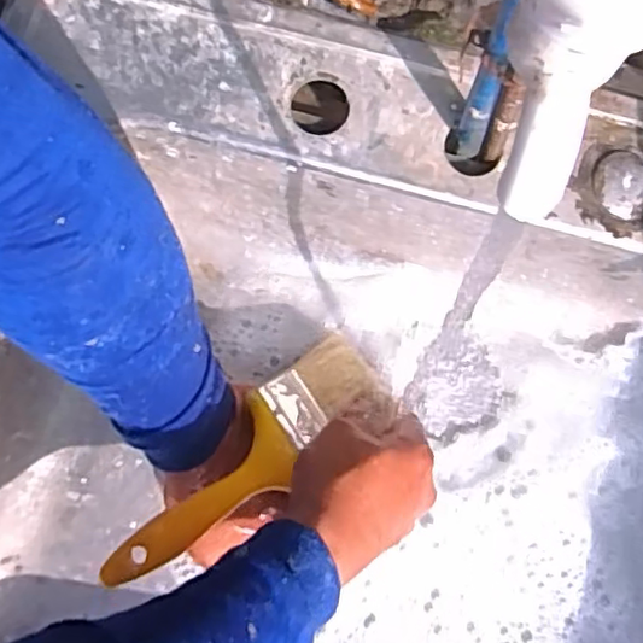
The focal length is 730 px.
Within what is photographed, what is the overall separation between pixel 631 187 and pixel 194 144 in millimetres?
281

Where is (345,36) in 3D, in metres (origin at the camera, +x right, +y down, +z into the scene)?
(0.016, -0.186, 0.447)

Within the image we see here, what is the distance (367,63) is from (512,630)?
0.401 metres

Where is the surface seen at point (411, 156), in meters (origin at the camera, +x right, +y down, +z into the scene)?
(0.058, -0.106, 0.447)

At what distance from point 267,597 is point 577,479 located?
262 mm

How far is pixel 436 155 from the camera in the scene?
0.447 m

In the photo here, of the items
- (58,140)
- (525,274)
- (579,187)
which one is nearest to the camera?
(58,140)

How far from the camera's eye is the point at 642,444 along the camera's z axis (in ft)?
1.793

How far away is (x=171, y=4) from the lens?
0.452 meters

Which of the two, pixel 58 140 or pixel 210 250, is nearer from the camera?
pixel 58 140

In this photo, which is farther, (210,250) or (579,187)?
(210,250)

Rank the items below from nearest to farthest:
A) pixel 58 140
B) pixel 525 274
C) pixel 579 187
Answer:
pixel 58 140
pixel 579 187
pixel 525 274

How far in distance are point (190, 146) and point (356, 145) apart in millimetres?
109

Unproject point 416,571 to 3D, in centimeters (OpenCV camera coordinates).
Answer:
(6.9, 16.8, 55.0)

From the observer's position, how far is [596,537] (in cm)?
54.7

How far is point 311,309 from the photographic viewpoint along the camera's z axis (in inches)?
22.42

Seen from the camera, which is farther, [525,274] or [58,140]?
[525,274]

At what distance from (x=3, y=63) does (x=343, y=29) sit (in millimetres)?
239

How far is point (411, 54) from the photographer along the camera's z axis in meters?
0.446

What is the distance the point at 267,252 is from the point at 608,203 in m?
0.254

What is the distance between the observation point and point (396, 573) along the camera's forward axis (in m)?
0.551

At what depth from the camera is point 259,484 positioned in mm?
495

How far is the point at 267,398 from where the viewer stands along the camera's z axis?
1.709 feet
